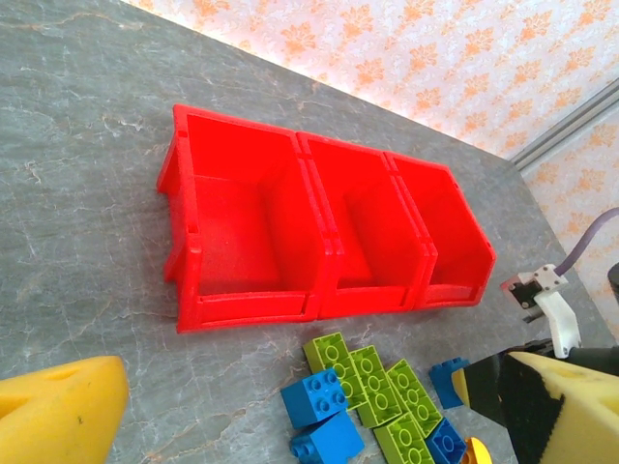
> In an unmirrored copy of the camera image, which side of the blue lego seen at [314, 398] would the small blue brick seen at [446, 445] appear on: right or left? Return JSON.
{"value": "right"}
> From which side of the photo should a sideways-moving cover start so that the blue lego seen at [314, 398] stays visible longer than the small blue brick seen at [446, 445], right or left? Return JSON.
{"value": "right"}
